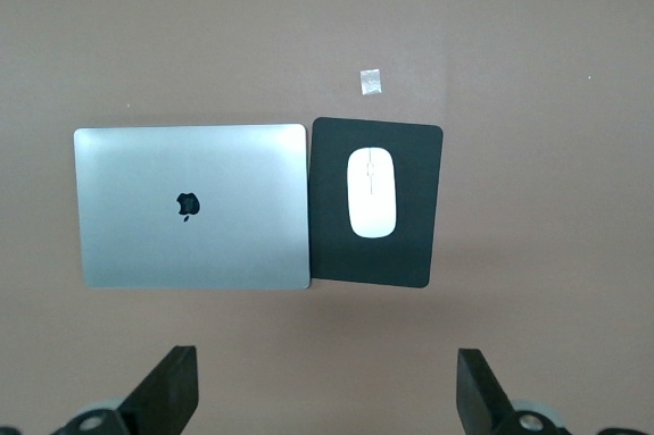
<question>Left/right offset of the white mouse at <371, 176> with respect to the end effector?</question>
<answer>For the white mouse at <371, 176>: 2.9 centimetres right.</answer>
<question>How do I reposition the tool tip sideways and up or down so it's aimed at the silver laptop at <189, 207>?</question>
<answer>Shift 20.3 centimetres left and 0.8 centimetres up.</answer>
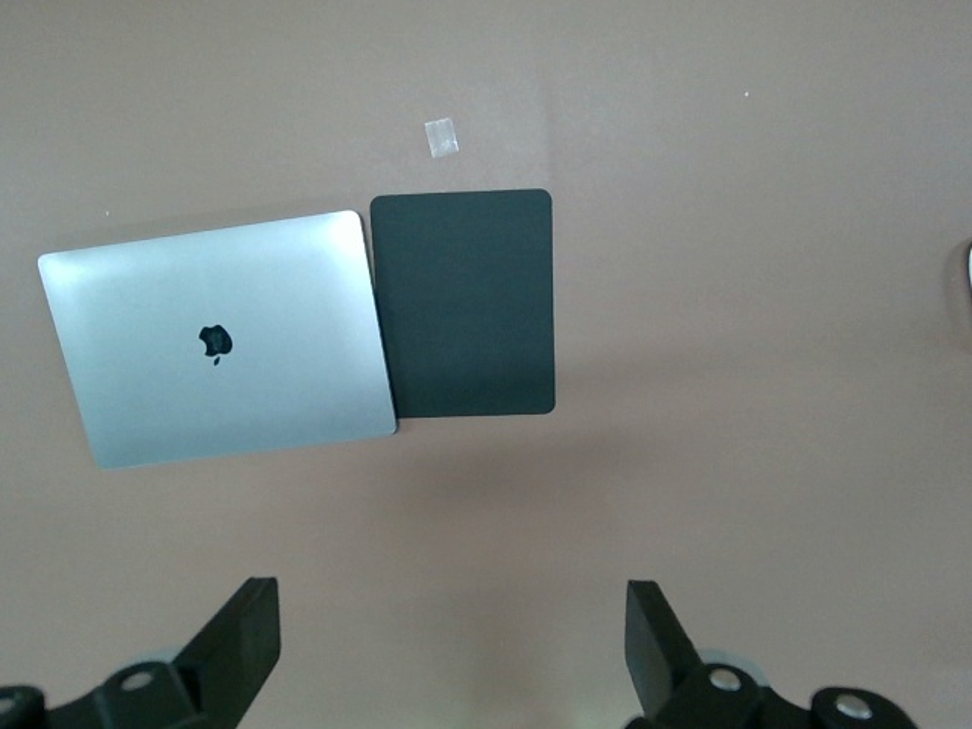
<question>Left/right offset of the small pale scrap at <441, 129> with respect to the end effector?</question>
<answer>For the small pale scrap at <441, 129>: 3.3 centimetres left.</answer>
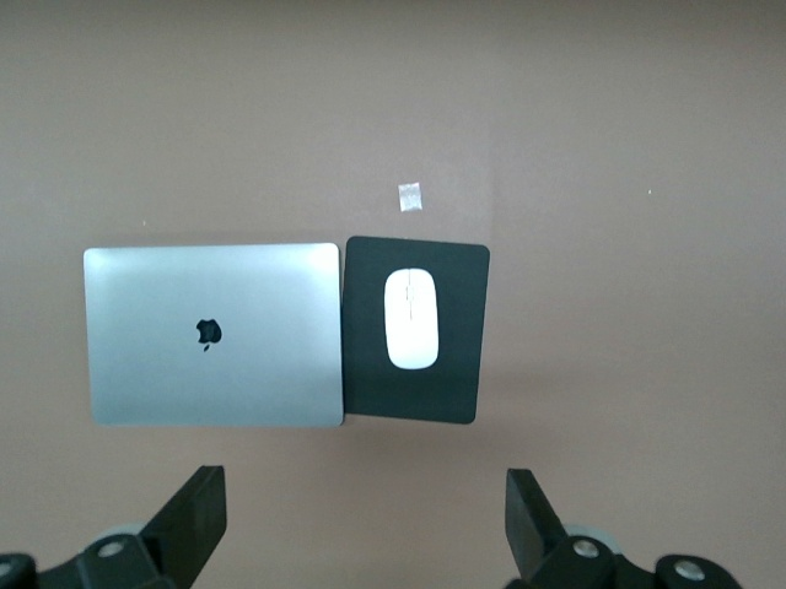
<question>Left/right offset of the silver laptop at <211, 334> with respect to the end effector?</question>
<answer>For the silver laptop at <211, 334>: 20.3 centimetres left.</answer>
